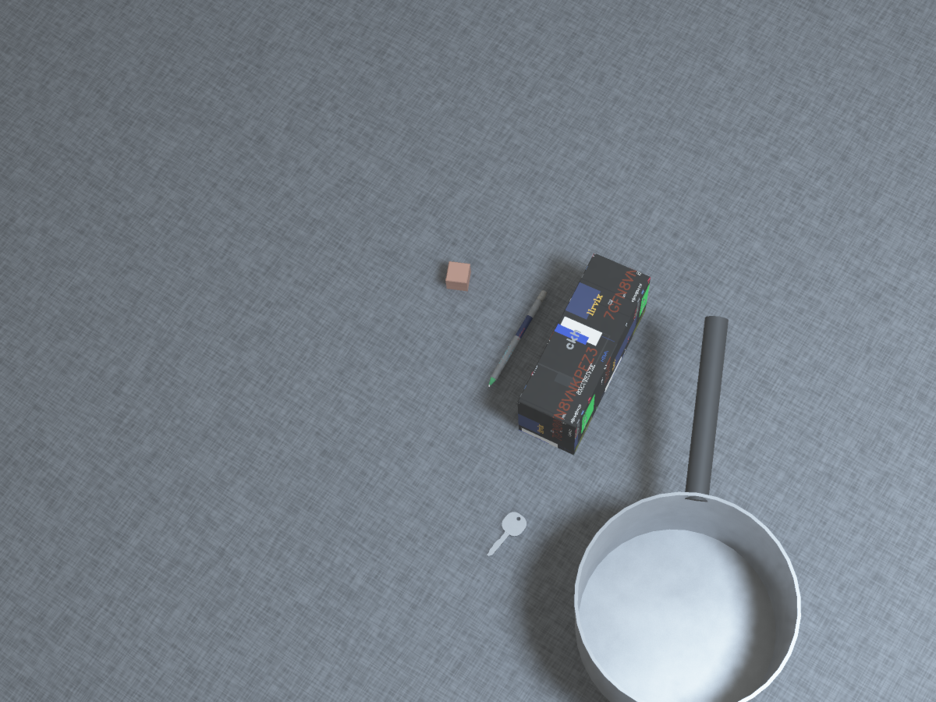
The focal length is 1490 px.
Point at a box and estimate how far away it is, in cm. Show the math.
Position in the image: (583, 353)
Opposite edges: (540, 439), (626, 267)
Size in pixels = √((626 - 540)² + (439 - 267)²) = 192 px
Physical size ≈ 19.1 cm
Depth = focal length · physical size / size in pixels = 1490 · 19.1 / 192 = 148.2 cm
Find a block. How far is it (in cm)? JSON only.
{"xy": [458, 276], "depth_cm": 154.6}
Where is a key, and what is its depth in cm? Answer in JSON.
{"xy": [509, 530], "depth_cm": 146.3}
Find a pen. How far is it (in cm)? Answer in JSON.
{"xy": [517, 337], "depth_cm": 153.5}
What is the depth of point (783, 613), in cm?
137.8
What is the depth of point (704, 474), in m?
1.358
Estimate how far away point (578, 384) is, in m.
1.426
